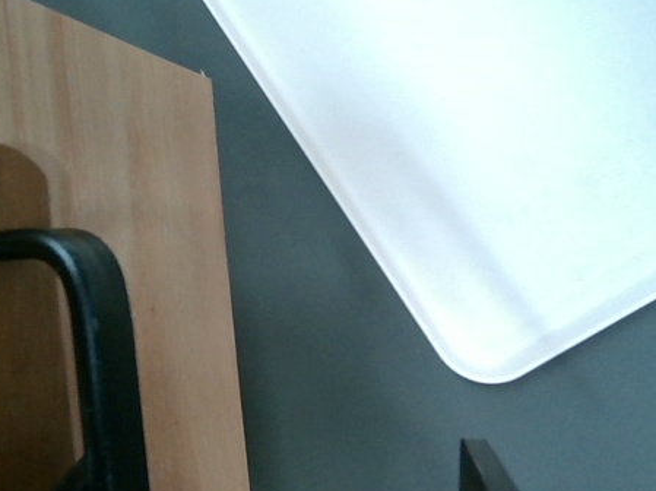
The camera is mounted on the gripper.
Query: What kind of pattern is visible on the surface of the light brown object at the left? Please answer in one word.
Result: Woodgrain
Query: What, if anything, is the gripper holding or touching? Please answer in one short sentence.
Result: The gripper does not appear to be holding or touching anything.
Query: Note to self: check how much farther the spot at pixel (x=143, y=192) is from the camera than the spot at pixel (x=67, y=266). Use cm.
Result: 8.2
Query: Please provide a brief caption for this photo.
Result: White tray and black-handled wooden object on grey surface
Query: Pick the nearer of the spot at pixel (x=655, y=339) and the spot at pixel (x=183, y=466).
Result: spot at pixel (x=183, y=466)
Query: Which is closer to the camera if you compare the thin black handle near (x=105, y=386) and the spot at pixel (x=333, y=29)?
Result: thin black handle near (x=105, y=386)
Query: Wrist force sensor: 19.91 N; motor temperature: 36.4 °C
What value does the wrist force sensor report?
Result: 19.91 N
